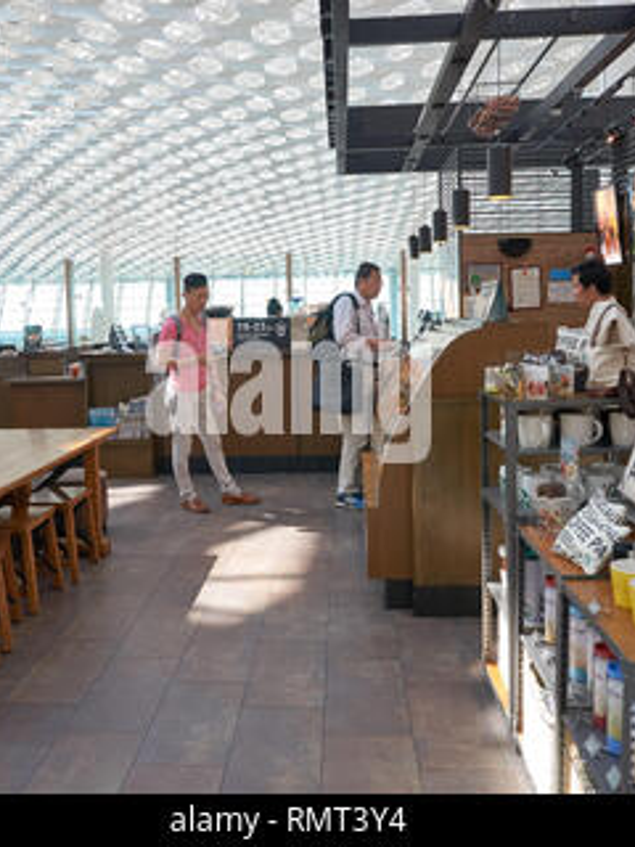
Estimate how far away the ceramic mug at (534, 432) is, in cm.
283.6
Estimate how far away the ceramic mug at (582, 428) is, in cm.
276.2
